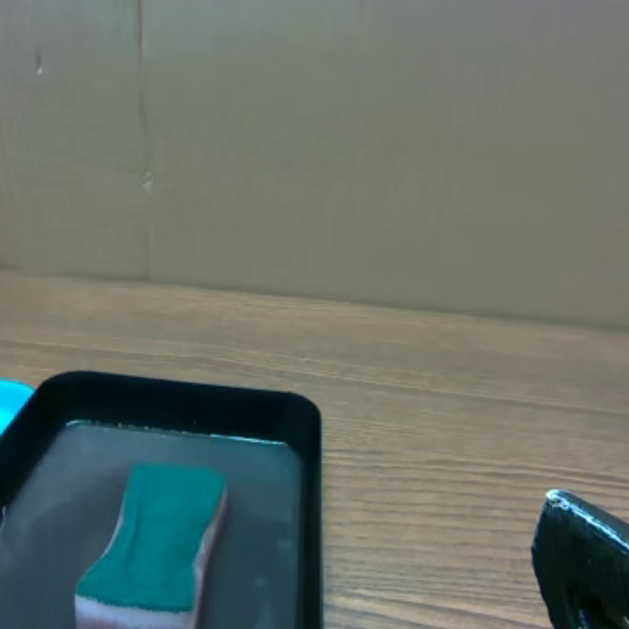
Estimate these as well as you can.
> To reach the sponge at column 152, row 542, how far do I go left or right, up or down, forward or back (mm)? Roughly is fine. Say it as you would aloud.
Fifty-four millimetres to the left, then one hundred forty-six millimetres down, then one hundred thirty-three millimetres forward
